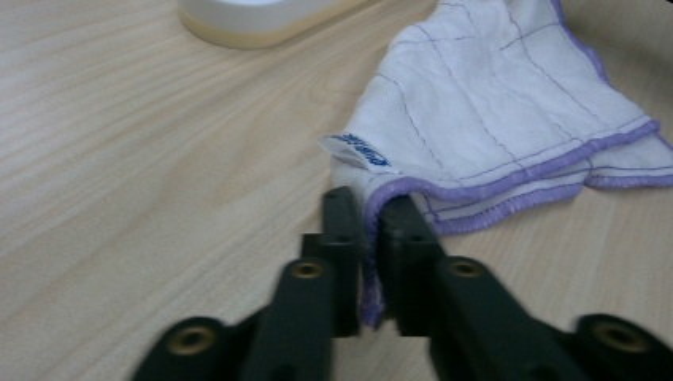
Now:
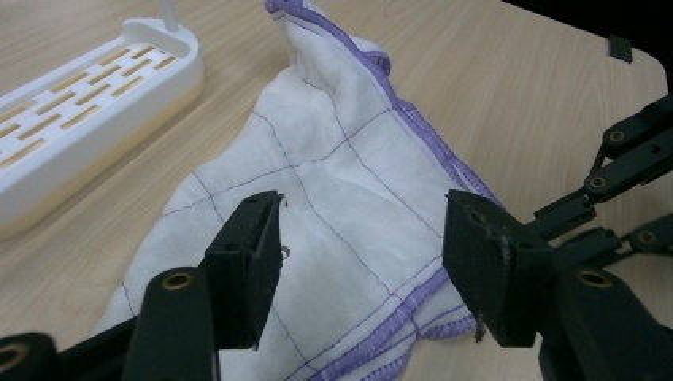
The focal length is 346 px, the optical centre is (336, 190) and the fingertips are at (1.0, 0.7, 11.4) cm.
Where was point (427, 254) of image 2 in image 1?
[596, 126]
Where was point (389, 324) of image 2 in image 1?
[578, 152]
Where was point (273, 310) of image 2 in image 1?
[482, 126]
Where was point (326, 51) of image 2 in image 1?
out of view
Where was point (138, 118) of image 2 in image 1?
out of view
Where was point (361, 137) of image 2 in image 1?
[532, 38]
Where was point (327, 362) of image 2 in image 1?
[531, 164]
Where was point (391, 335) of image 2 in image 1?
[577, 161]
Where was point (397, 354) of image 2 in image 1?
[576, 180]
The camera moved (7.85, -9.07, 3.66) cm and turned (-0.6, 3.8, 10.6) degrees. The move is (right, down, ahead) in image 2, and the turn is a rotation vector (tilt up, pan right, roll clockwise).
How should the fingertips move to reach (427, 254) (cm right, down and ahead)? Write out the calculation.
Same point in image 1: (596, 126)
Lens distortion: small
Corrected for the turn = (596, 126) rotated by (0.6, -3.8, -10.6) degrees = (547, 82)
Disparity in y = 82 - 254 = -172 px
Pixels from centre = 82 - 190 = -108 px
Depth = (focal length · move down - pixels from centre · move ahead) / disparity = (346 · (-9.07) - (-108) · 3.66) / (-172) = (-3138.22 - (-395.28)) / (-172) = -2742.94 / (-172) = 15.9 cm
Right of the camera = (x - centre x) · depth / focal length = (427 - 336) · 15.9 / 346 = 4.2 cm
Down from the camera = (y - centre y) · depth / focal length = (254 - 190) · 15.9 / 346 = 2.9 cm
Offset = (right, down, depth) - fingertips = (4.2, 2.9, 15.9) - (1.0, 0.7, 11.4) = (3.2, 2.2, 4.5) cm
Would closing now pinch that exact spot? no
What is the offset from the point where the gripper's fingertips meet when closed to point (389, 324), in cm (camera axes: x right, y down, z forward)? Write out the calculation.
Same point in image 1: (578, 152)
Lens distortion: small
Corrected for the turn = (578, 152) rotated by (0.6, -3.8, -10.6) degrees = (535, 110)
Disparity in y = 110 - 324 = -214 px
Pixels from centre = 110 - 190 = -80 px
Depth = (focal length · move down - pixels from centre · move ahead) / disparity = (346 · (-9.07) - (-80) · 3.66) / (-214) = (-3138.22 - (-292.8)) / (-214) = -2845.42 / (-214) = 13.3 cm
Right of the camera = (x - centre x) · depth / focal length = (389 - 336) · 13.3 / 346 = 2.0 cm
Down from the camera = (y - centre y) · depth / focal length = (324 - 190) · 13.3 / 346 = 5.2 cm
Offset = (right, down, depth) - fingertips = (2.0, 5.2, 13.3) - (1.0, 0.7, 11.4) = (1.0, 4.5, 1.9) cm
Would closing now pinch that exact spot? no
